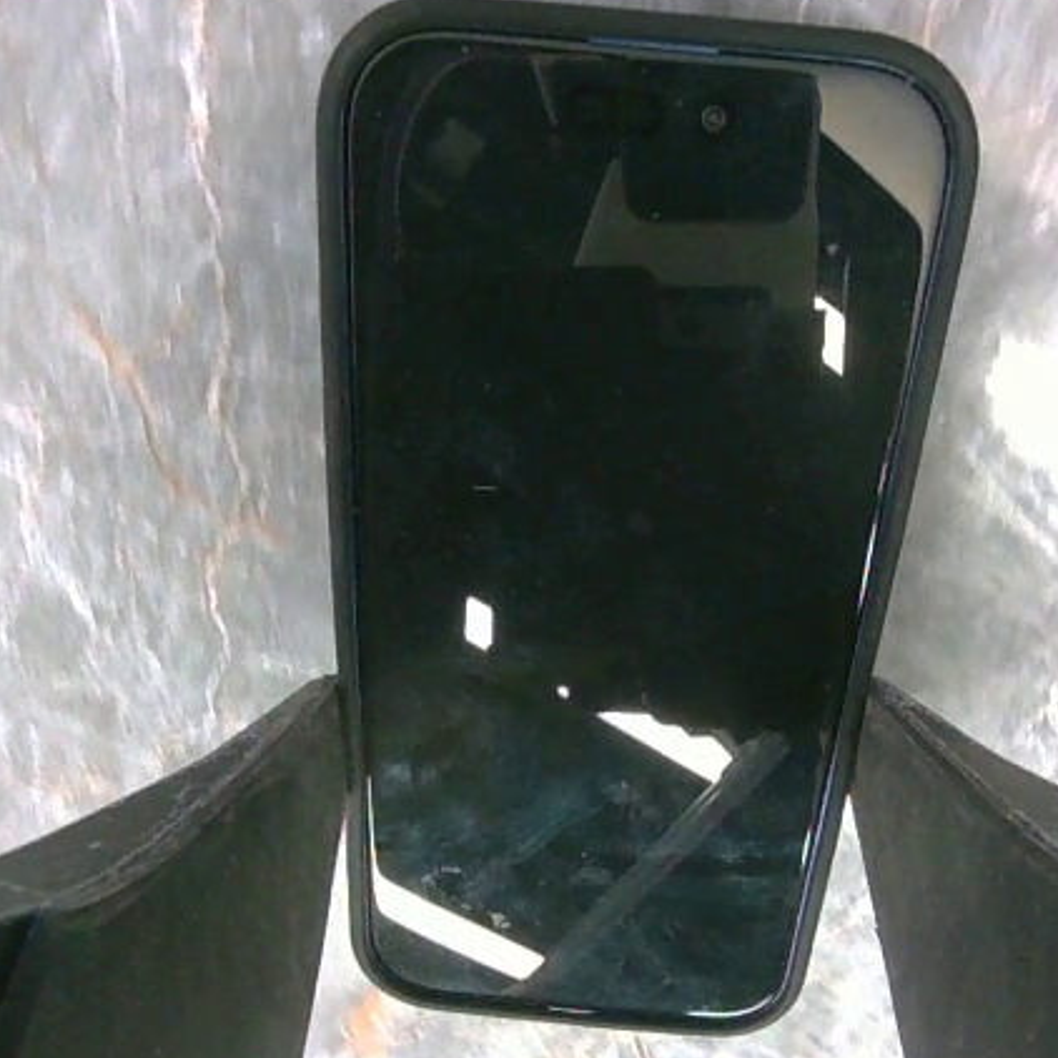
1. I'm about to grab the phone @ (640,251). How wide is it? (in centimeters) Tell me briefly.
Width-wise, the phone @ (640,251) comes in at 7.5 centimetres.
2. Roughly how long would you say the phone @ (640,251) is? (in centimeters) Tell me briefly.
From one end to the other, the phone @ (640,251) is roughly 14.6 centimetres.
3. The phone @ (640,251) — depth? (in centimeters) Tell me briefly.
The phone @ (640,251) is at a depth of 11.7 centimetres.
